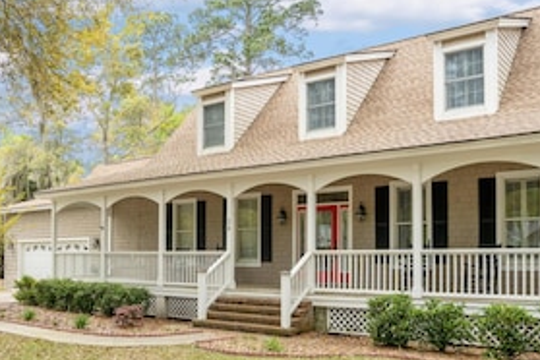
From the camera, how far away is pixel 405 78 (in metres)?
15.4

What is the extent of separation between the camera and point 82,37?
42.4ft

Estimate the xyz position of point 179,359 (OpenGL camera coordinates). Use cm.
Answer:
(-144, -283, -955)

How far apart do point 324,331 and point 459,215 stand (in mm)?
3675

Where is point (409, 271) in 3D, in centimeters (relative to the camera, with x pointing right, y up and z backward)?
(267, -181, -1223)

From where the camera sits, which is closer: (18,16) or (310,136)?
(18,16)

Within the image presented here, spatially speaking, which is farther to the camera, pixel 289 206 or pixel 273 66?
pixel 273 66

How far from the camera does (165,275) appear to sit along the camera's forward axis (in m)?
15.3

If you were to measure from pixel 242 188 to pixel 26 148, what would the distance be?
2263 centimetres

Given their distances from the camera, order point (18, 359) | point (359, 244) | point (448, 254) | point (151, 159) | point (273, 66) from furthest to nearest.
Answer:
point (273, 66) > point (151, 159) > point (359, 244) > point (448, 254) > point (18, 359)

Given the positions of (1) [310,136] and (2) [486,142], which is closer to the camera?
(2) [486,142]

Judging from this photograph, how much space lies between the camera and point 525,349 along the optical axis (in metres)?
9.99

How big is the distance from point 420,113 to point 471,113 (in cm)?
119

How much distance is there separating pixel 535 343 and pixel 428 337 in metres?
1.62

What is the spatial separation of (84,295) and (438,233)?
342 inches

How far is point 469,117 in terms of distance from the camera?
1299cm

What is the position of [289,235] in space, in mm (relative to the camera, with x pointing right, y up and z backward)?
(457, -1410, -15654)

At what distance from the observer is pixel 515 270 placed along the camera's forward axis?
1071cm

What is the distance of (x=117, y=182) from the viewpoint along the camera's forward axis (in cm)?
1640

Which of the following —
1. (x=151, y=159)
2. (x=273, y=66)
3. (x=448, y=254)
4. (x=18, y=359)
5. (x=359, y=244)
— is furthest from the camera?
(x=273, y=66)

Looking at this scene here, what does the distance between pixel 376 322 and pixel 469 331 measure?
61.4 inches

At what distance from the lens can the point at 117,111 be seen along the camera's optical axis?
1355 inches

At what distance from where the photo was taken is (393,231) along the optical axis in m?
13.8
